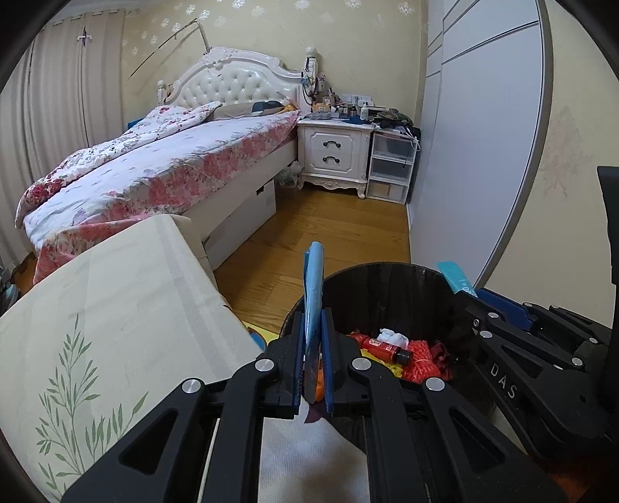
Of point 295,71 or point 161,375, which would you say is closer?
point 161,375

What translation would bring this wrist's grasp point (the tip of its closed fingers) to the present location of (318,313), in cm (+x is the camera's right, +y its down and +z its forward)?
(0.3, -0.8, -1.4)

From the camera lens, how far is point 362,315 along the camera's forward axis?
0.331m

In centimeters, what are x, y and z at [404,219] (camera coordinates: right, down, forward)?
(61.9, -27.3, 151.8)

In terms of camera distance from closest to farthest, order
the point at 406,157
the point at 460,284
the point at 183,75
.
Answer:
the point at 460,284 → the point at 406,157 → the point at 183,75

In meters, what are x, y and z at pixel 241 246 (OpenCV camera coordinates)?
(-0.387, -0.074, 1.260)

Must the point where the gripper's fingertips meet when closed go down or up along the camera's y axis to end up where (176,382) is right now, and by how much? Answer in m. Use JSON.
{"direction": "down", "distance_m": 0.050}

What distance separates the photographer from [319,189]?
1.800m

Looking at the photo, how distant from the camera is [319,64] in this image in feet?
4.823

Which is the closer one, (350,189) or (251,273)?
(251,273)

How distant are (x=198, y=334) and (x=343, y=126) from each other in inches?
62.10

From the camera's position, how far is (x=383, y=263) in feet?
1.069

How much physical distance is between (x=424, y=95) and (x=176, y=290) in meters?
1.948

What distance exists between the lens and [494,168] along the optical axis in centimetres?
37.0

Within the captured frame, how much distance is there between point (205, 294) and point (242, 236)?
1.104m

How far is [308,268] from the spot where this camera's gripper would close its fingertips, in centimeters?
3.0

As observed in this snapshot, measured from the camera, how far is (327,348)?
0.091 meters

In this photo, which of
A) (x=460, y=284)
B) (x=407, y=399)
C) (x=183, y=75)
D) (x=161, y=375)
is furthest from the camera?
(x=183, y=75)

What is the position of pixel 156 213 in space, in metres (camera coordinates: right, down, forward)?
(-0.460, -0.139, 0.578)

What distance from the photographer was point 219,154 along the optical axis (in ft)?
2.773

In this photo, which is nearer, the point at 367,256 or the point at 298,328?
the point at 298,328

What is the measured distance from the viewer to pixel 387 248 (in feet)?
4.173

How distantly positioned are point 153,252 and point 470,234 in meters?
0.635

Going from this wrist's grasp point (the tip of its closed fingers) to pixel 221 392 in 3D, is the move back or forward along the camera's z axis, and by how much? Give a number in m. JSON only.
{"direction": "back", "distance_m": 0.060}

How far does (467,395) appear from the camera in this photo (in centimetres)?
21.0

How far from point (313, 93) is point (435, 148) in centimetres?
120.6

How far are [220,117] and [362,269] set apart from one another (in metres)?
1.842
